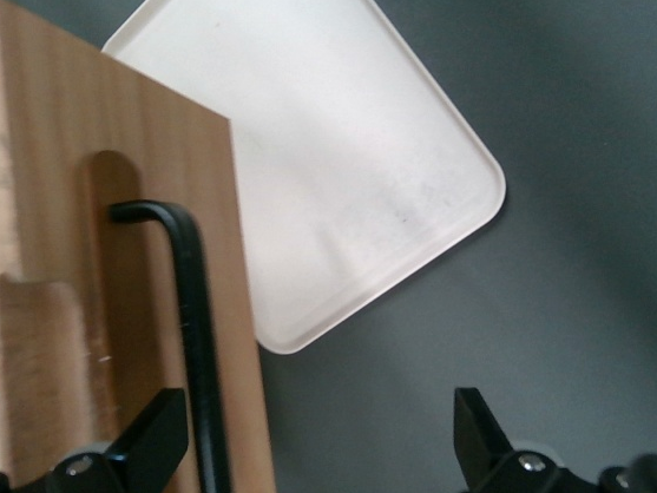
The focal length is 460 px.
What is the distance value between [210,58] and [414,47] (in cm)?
20.6

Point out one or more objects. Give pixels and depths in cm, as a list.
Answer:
- black bar handle [191,347]: 15.5 cm

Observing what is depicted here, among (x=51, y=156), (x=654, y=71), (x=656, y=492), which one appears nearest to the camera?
(x=656, y=492)

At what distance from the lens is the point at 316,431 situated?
1.449 feet

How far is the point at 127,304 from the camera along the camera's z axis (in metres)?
0.17

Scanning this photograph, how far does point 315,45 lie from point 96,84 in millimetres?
293

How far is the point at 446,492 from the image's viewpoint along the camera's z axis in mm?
404

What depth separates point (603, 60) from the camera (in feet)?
1.14

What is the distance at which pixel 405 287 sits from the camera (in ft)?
1.34

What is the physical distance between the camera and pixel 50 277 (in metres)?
0.14

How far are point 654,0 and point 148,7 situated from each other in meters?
0.46

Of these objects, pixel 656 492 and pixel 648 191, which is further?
pixel 648 191

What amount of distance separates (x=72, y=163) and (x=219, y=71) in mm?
335

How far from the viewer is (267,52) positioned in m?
0.44

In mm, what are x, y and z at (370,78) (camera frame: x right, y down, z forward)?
(39, -152, 408)

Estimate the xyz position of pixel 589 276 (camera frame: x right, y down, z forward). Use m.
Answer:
(0.211, 0.024, 0.359)

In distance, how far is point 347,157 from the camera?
16.46 inches

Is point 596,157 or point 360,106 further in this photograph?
point 360,106
